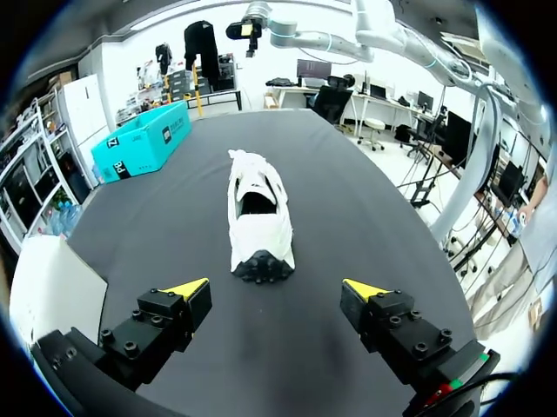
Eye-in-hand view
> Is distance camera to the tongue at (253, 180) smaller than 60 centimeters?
Yes
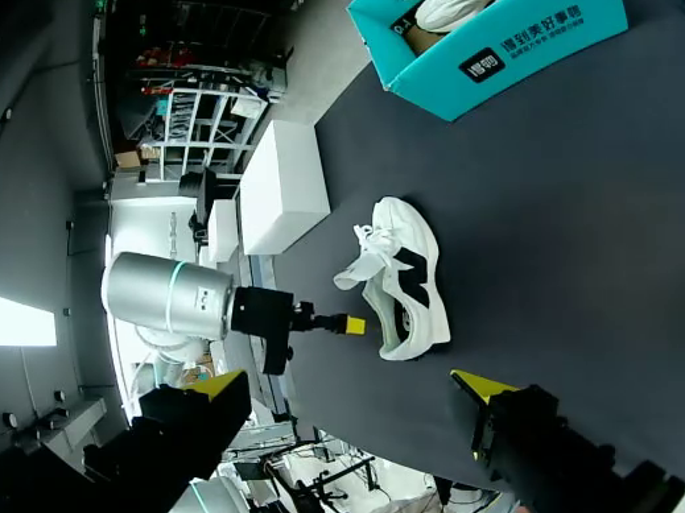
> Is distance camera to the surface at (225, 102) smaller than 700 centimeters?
Yes
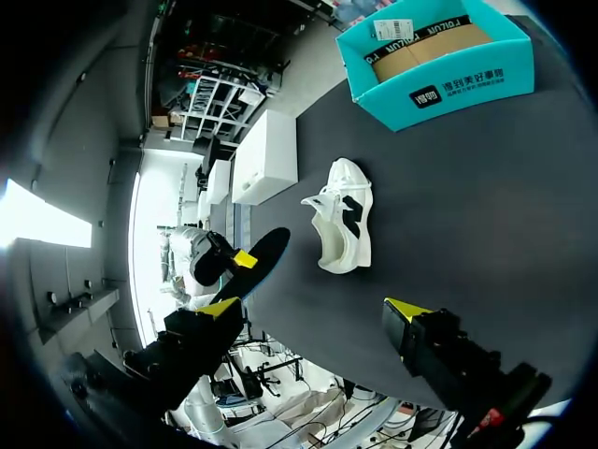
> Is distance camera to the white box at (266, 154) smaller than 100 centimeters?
Yes
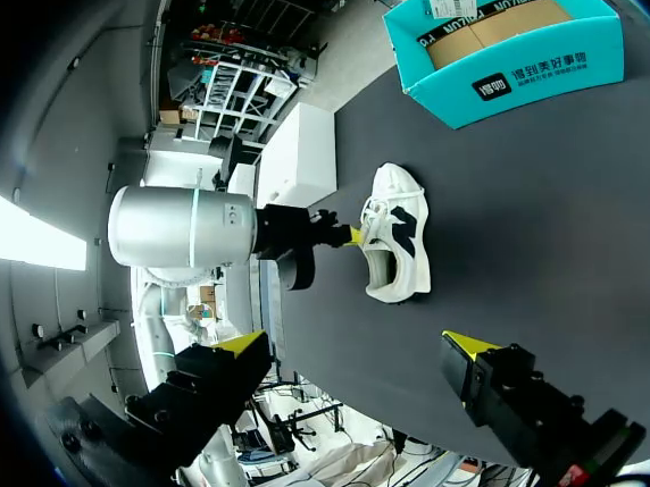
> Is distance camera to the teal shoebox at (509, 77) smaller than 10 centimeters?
No
